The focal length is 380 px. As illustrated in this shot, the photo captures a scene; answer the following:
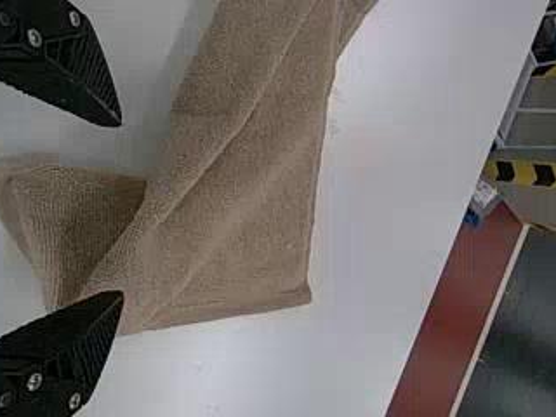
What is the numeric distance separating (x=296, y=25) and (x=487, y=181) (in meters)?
2.064

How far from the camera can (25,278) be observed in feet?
0.792

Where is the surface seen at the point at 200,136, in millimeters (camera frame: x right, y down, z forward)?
(-57, -53, 273)

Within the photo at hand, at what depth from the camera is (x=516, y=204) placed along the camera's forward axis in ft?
7.875

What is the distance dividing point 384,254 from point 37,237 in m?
0.364

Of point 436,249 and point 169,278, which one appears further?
point 436,249

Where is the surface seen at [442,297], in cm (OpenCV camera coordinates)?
(94.8, 51.9, 221.2)

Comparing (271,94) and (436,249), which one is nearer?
(271,94)

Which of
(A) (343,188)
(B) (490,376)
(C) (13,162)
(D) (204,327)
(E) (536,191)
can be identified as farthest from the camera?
(B) (490,376)

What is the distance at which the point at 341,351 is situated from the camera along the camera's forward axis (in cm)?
44.3

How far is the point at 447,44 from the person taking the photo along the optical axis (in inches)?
18.54

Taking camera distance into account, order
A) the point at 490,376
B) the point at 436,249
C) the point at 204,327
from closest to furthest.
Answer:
the point at 204,327 < the point at 436,249 < the point at 490,376

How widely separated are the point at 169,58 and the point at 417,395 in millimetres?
2504

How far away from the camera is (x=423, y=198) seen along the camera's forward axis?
1.606 ft

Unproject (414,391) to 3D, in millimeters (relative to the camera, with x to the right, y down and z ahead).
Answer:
(797, 1076, 2231)

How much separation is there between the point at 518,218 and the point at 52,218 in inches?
117.94

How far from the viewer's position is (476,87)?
1.710 feet

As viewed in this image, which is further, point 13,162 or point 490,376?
point 490,376

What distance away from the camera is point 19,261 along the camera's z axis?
0.781 feet

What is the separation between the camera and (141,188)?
0.890 ft

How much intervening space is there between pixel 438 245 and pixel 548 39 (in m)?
2.491

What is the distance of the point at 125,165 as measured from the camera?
0.271 meters

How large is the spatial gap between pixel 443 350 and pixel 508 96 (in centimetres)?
217.9
